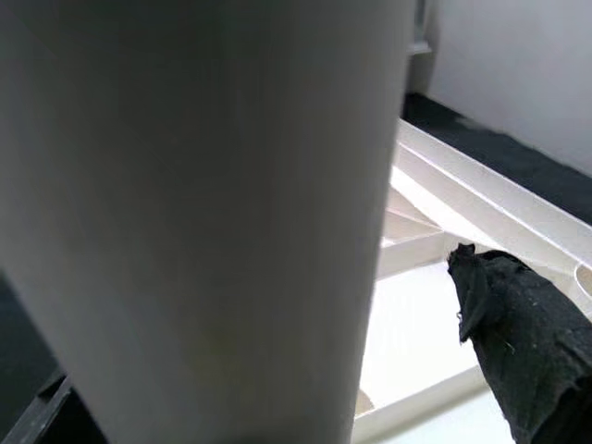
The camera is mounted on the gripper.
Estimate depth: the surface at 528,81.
about 55.8 centimeters

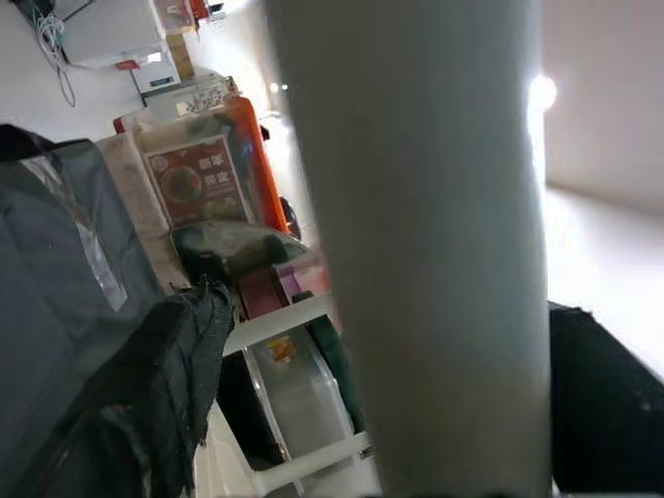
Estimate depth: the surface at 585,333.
about 7.0 centimeters

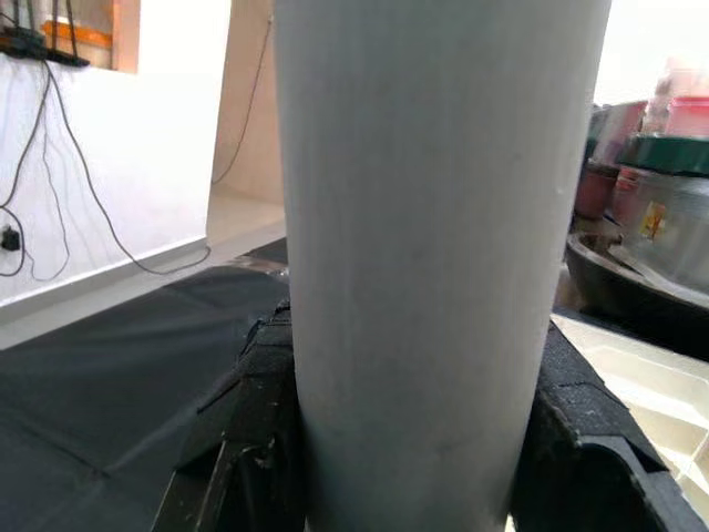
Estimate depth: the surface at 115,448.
about 29.4 centimeters

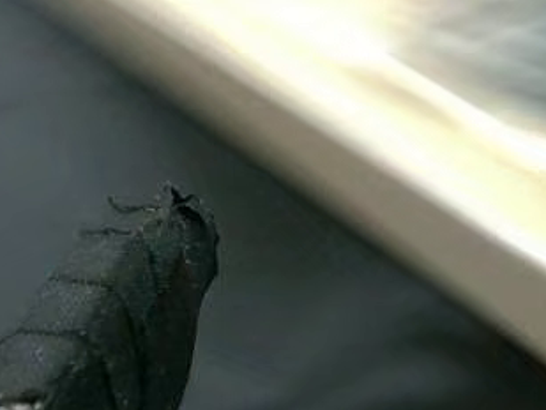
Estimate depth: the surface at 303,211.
about 31.2 centimeters

